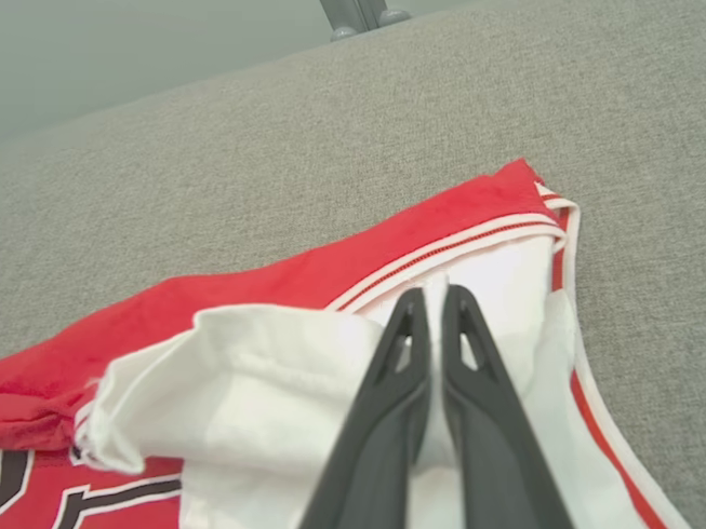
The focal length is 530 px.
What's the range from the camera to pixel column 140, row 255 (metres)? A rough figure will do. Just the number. 0.28
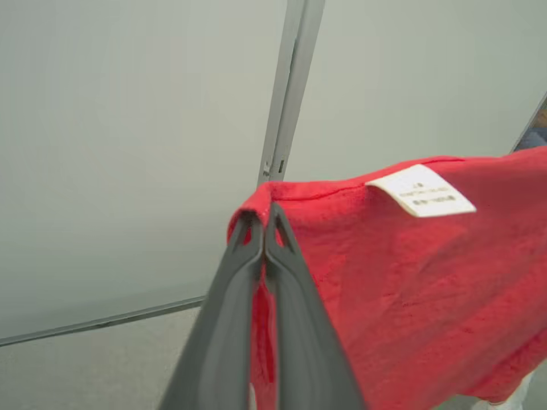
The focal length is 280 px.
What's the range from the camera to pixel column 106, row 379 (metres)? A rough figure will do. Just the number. 0.34
